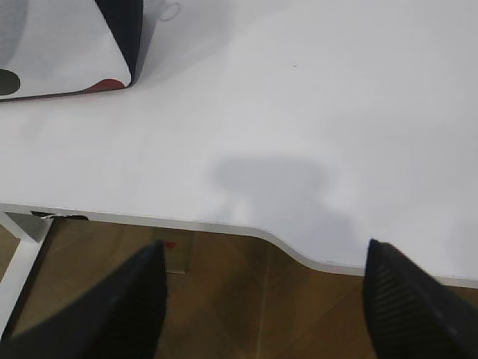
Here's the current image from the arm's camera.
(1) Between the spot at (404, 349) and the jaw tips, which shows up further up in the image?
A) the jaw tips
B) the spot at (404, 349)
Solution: A
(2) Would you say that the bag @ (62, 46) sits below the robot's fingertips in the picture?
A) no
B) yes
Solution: A
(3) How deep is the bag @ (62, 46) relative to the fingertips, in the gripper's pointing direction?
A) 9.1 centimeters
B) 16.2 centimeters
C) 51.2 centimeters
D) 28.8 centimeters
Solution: D
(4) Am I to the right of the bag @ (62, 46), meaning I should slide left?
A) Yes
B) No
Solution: A
